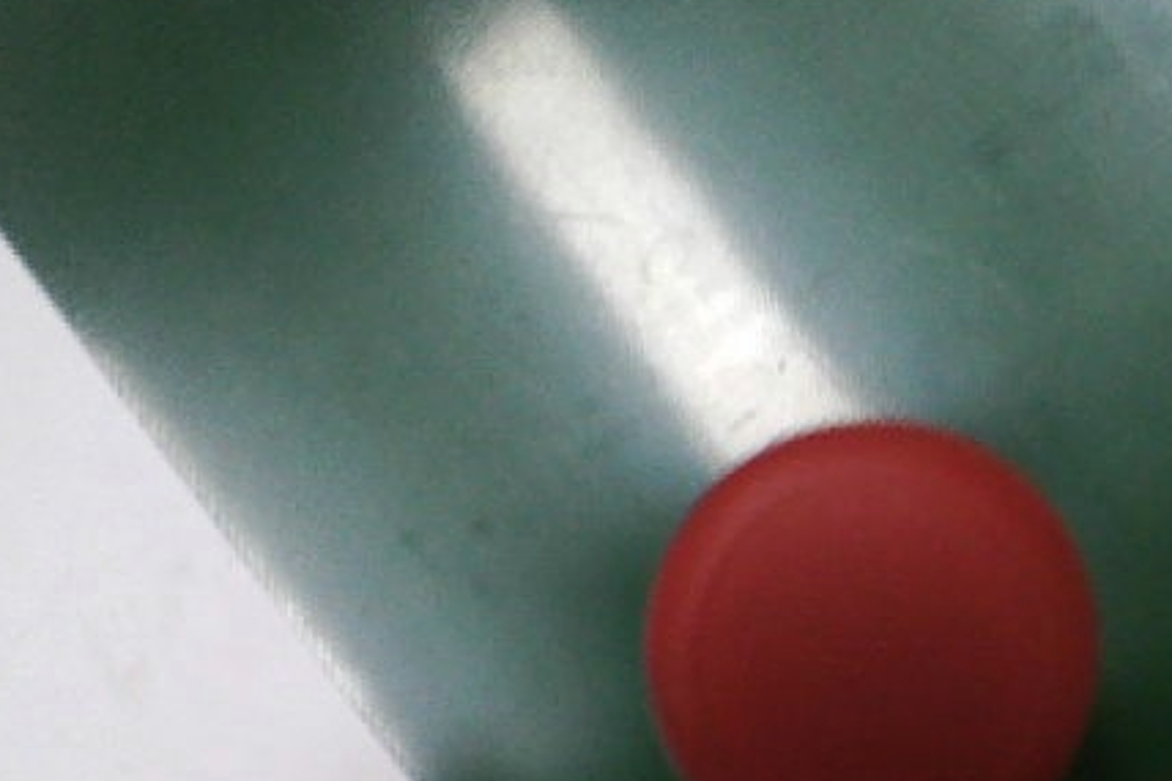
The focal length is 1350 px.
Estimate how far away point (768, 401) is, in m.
0.185
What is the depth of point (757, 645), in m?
0.115
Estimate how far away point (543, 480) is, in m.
0.189
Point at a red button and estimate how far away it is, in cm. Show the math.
Pixel: (872, 631)
Edge pixels: (647, 653), (1096, 653)
Size in the image = 1096 − 647 = 449 px
Physical size ≈ 3.9 cm
Depth = focal length × physical size ÷ size in the image = 1350 × 3.9 ÷ 449 = 11.7 cm
